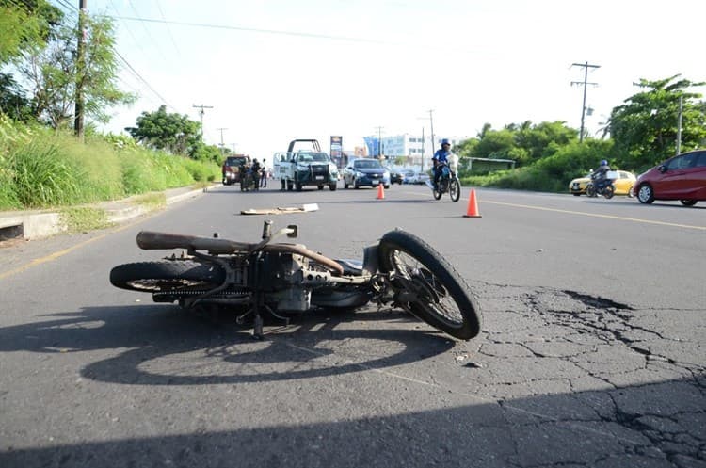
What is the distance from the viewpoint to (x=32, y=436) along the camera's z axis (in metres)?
2.34

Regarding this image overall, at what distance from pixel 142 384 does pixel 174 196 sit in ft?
59.7

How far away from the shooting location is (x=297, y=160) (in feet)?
84.3

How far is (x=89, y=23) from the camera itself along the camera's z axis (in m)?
19.4

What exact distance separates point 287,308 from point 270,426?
111 cm

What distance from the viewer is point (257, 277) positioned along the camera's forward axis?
11.4 feet

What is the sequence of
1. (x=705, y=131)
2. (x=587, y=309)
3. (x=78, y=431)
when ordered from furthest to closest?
(x=705, y=131)
(x=587, y=309)
(x=78, y=431)

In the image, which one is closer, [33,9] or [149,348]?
[149,348]

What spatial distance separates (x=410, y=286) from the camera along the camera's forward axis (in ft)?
11.8

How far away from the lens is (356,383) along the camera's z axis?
291 centimetres

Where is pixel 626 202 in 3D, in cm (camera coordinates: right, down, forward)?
(877, -100, 1795)

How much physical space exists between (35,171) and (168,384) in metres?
10.7

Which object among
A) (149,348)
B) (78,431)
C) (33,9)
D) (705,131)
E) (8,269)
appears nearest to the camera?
(78,431)

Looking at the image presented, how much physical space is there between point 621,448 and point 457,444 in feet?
2.12

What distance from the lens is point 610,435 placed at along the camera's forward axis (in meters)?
2.34

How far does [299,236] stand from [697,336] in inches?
239

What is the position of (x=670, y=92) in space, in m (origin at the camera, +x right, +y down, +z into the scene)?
(20.26, -9.01, 35.72)

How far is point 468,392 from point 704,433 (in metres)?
1.00

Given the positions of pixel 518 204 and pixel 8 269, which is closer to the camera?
pixel 8 269

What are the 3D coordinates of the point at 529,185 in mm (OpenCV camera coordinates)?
(13434, -3726, 42625)

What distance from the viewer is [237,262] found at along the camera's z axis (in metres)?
3.53

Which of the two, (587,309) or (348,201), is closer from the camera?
(587,309)

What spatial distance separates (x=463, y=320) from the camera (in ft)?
11.0
